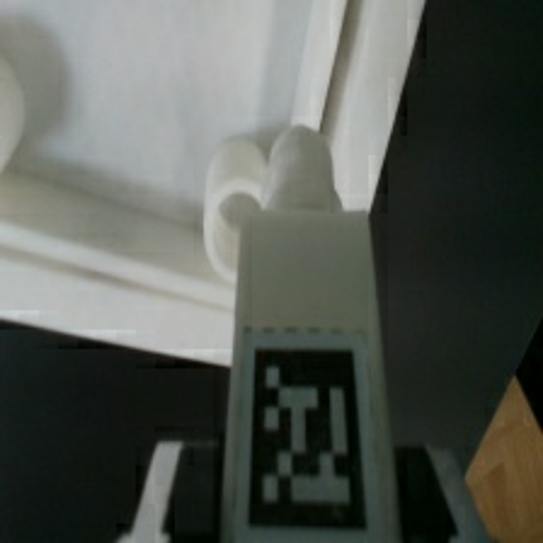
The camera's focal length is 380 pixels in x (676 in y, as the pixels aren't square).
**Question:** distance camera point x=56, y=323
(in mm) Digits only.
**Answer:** 182

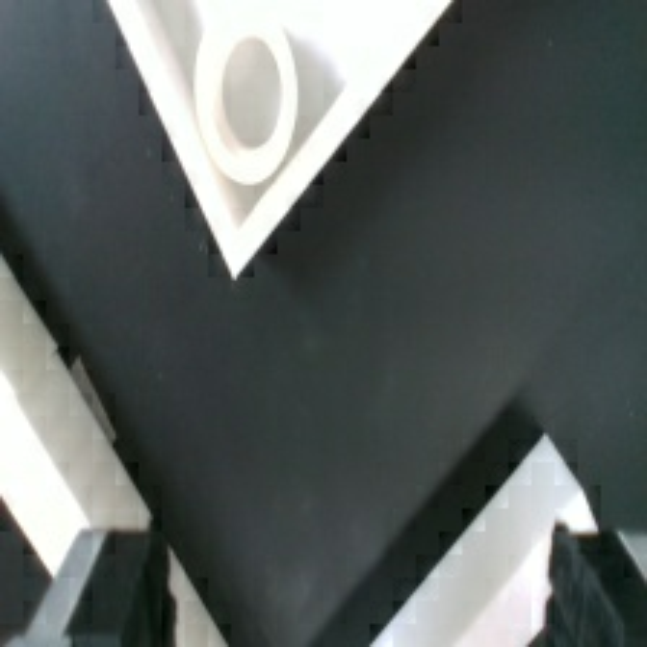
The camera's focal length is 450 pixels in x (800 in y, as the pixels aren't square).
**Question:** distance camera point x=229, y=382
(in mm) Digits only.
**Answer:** 194

